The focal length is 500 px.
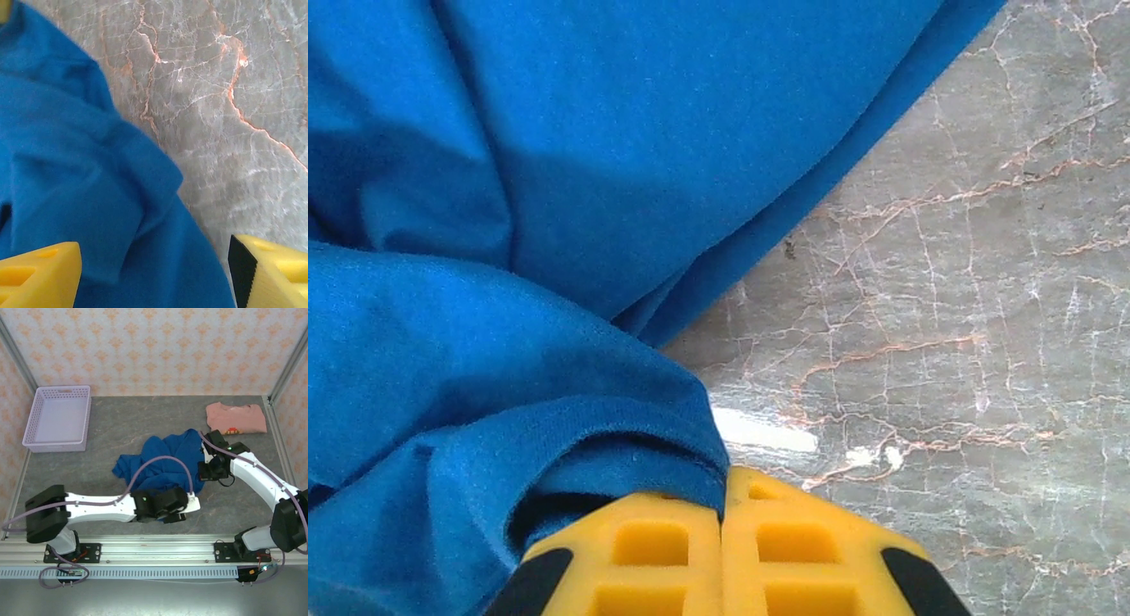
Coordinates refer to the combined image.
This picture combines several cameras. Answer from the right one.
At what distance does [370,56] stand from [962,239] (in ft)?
0.61

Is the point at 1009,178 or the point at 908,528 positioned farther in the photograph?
the point at 908,528

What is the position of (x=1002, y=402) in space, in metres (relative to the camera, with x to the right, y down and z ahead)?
(0.096, 0.034, 0.173)

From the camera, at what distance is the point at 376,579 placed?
11.8 cm

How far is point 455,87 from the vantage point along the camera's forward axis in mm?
142

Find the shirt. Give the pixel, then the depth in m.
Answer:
(566, 193), 0.151 m

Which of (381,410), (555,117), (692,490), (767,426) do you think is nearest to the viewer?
(692,490)

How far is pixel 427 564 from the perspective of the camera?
12.2 cm

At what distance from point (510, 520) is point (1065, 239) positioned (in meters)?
0.17

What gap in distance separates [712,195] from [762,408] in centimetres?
8.1

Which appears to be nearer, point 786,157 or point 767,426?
point 786,157

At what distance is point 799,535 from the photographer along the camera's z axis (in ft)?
0.23

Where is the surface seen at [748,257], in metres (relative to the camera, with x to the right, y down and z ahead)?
(0.008, -0.016, 0.169)

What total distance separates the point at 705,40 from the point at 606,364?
3.68 inches

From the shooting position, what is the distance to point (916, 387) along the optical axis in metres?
0.18

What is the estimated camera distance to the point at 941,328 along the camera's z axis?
17.0cm

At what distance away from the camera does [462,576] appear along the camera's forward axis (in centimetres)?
11.5

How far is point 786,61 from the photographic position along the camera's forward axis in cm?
14.0
